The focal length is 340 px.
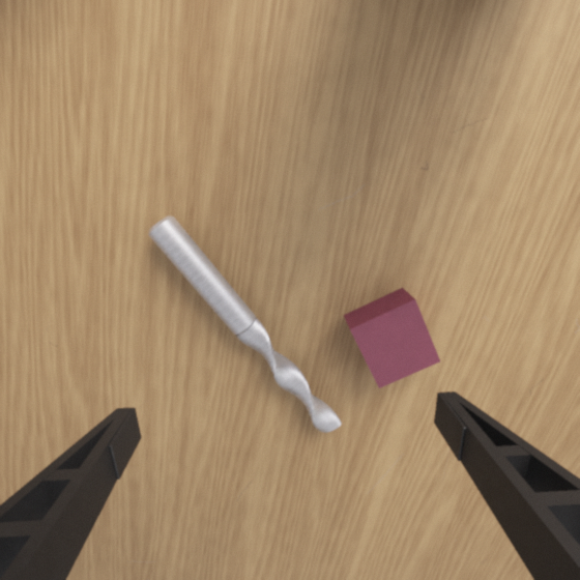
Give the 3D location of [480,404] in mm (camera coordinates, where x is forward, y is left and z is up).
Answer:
(171, -97, -58)

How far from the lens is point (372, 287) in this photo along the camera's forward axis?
0.488 feet

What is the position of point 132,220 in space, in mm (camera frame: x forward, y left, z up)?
(136, 64, 28)

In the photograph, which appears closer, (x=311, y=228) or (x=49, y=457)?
(x=311, y=228)

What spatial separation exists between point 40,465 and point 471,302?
0.228 metres

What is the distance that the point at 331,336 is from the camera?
0.156 m

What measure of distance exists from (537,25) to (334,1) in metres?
0.073

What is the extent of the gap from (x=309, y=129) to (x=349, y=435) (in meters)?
0.146

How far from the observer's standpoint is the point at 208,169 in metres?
0.131

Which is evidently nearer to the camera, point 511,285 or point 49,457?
point 511,285

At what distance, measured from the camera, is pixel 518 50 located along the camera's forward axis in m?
0.121

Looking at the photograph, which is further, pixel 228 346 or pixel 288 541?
pixel 288 541

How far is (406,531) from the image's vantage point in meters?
0.199

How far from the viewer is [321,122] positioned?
0.416 ft

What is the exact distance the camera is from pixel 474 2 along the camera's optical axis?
11.6 centimetres

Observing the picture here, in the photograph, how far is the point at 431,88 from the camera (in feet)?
0.408

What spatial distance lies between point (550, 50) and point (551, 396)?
154 millimetres
